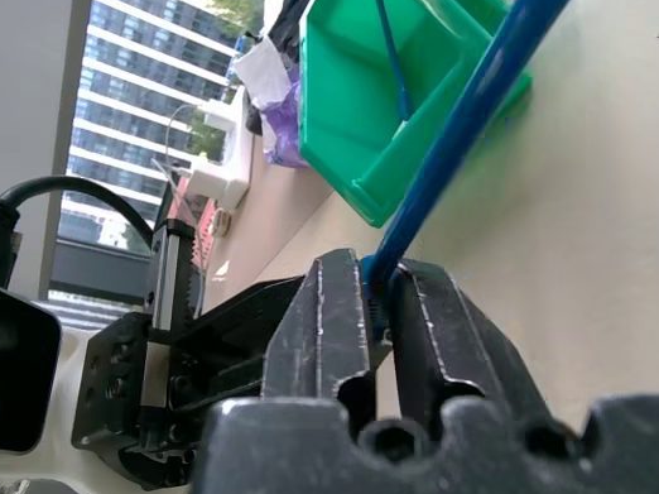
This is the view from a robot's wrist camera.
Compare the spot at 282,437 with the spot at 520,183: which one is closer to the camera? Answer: The spot at 282,437
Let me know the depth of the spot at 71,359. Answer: 16.9 centimetres
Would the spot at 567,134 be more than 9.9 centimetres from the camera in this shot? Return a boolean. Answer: True
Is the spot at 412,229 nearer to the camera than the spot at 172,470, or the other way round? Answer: The spot at 412,229
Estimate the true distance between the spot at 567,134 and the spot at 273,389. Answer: 19.4 centimetres
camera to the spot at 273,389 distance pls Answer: 6.4 centimetres
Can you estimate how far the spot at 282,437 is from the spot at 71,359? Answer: 14.7 centimetres
